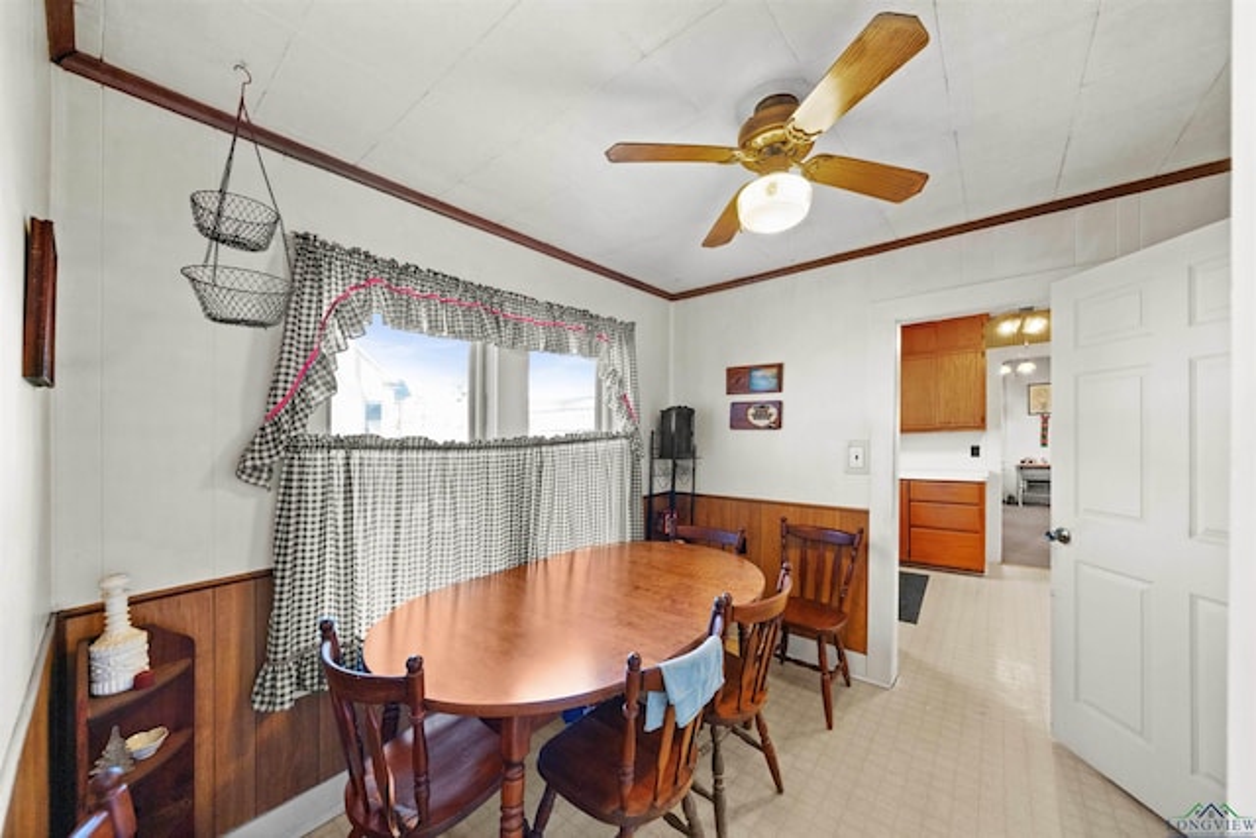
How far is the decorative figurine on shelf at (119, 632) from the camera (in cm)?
135.1
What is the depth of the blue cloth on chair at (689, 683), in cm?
123.8
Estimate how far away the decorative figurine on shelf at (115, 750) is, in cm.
133.5
